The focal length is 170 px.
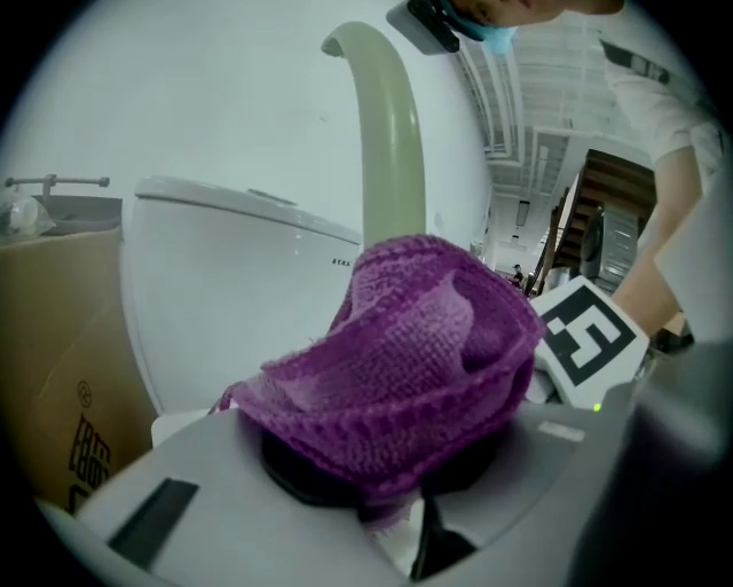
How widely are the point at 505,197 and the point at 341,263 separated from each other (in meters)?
4.38

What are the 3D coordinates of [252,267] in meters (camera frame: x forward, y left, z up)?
(0.212, 0.162, 0.035)

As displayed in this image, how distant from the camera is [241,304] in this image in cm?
21.3

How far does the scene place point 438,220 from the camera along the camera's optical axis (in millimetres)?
1075

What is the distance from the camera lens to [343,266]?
0.33m

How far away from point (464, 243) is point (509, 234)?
4445 millimetres

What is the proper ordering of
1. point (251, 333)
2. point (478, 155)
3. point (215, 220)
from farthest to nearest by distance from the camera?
point (478, 155) > point (251, 333) > point (215, 220)

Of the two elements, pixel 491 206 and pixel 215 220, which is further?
pixel 491 206

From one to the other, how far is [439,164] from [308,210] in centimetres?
101.4

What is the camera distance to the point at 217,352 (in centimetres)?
19.7

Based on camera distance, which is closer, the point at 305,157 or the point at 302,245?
the point at 302,245

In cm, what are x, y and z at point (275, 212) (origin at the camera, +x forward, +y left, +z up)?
(21.2, 13.1, 11.3)

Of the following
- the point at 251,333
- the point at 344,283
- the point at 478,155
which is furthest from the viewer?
the point at 478,155

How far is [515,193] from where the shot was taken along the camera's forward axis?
2.52 m

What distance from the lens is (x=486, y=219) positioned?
2.71 meters

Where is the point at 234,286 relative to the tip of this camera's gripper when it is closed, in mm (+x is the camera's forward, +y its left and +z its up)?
(90, 191, 63)

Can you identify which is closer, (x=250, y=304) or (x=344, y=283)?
(x=250, y=304)

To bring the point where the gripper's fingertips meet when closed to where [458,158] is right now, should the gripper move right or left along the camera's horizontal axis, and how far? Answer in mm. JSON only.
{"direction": "right", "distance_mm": 763}

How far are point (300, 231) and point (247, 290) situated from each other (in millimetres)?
119

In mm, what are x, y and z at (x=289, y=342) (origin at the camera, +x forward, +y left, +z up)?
(290, 145, -90)

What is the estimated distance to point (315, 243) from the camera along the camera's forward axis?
0.27m

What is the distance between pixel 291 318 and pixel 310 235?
0.471 ft

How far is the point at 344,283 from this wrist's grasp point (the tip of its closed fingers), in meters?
0.25

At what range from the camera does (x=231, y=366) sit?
21.8 cm

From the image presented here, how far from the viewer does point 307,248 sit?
0.875 ft

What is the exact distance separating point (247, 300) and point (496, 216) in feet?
17.79
